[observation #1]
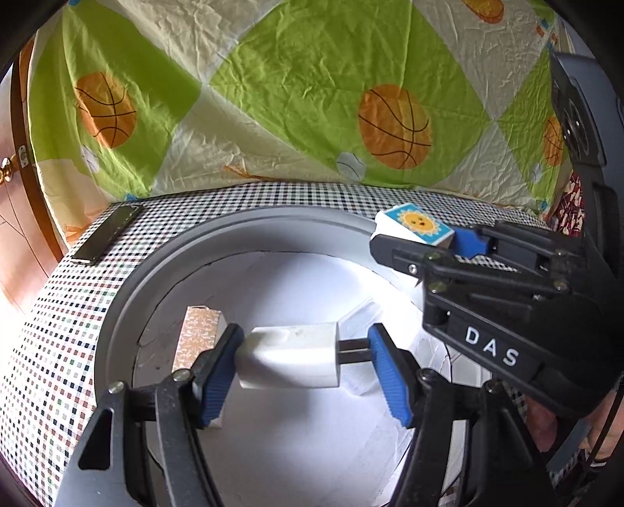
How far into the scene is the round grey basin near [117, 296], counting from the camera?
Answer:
139 mm
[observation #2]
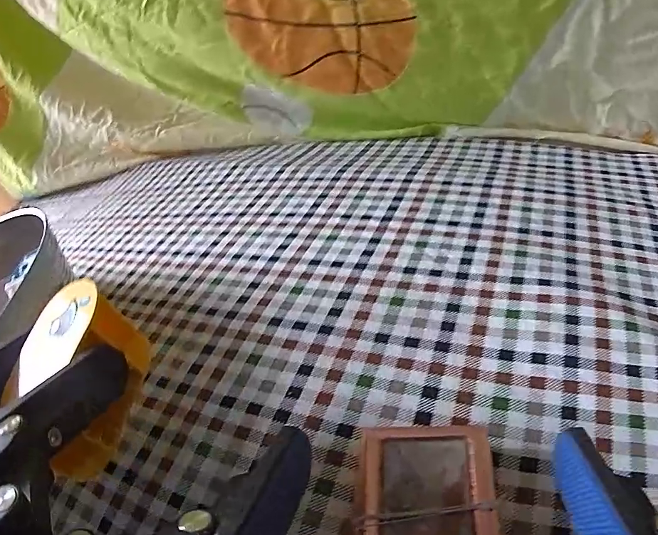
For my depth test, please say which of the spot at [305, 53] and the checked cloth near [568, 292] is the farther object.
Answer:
The spot at [305, 53]
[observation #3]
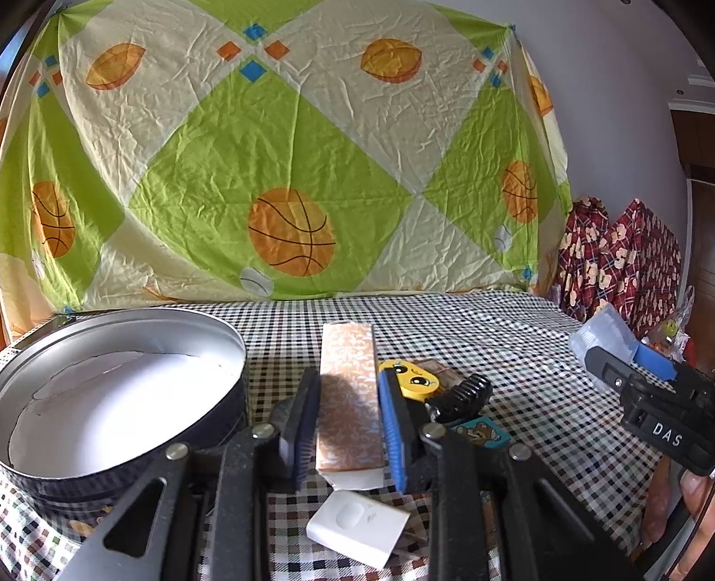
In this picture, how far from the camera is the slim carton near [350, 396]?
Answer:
114 mm
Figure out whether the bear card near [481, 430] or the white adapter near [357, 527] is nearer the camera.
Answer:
The white adapter
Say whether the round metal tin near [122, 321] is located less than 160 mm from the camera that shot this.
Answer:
No
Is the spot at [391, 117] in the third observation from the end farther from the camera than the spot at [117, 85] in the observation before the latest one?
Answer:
No
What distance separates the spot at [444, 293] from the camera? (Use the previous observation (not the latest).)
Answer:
205 mm
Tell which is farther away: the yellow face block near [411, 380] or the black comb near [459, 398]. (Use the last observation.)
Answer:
The yellow face block
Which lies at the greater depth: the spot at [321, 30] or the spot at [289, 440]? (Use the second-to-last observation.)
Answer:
The spot at [321, 30]
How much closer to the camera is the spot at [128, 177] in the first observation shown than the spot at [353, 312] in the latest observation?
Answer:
166 mm
